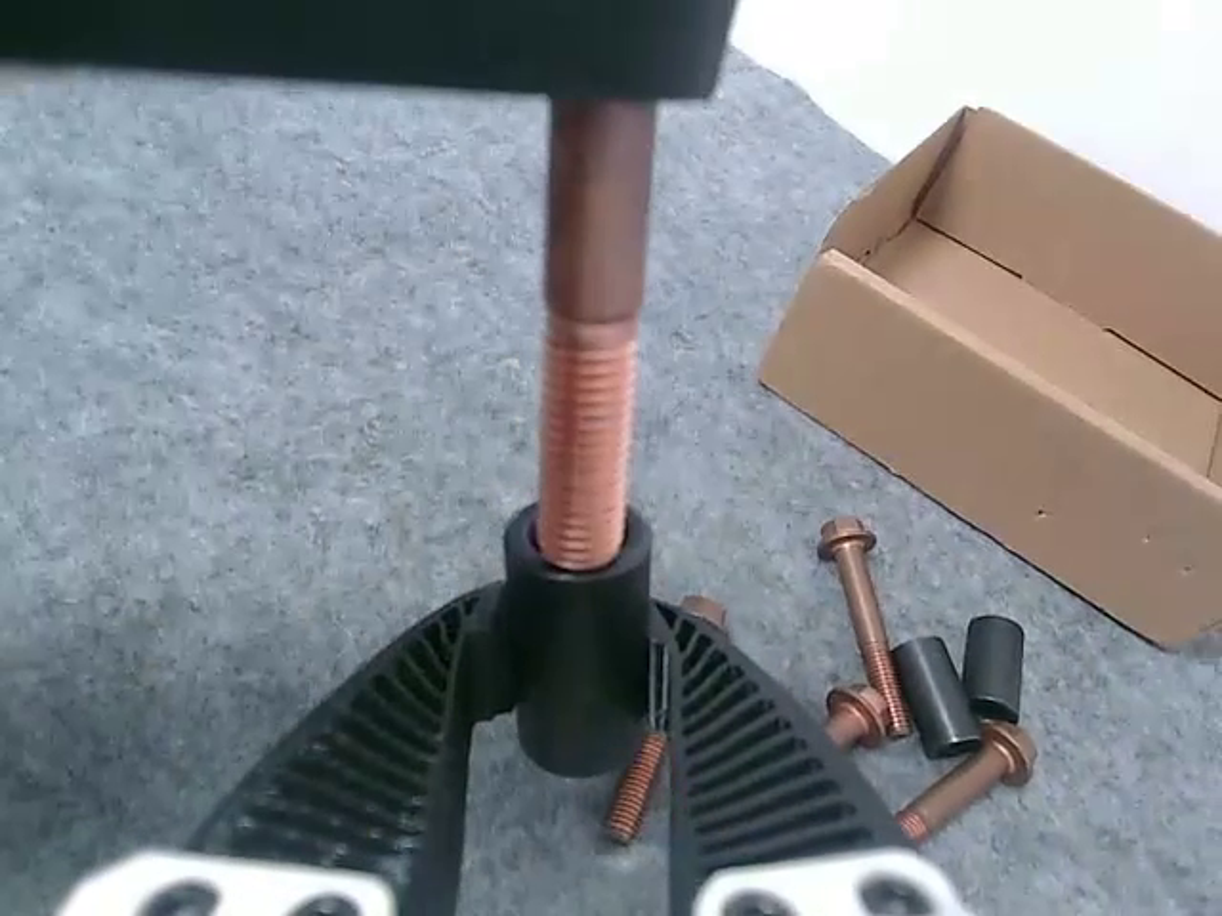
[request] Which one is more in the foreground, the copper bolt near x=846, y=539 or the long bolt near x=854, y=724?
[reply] long bolt
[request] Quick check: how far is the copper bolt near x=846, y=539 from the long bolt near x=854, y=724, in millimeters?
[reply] 65
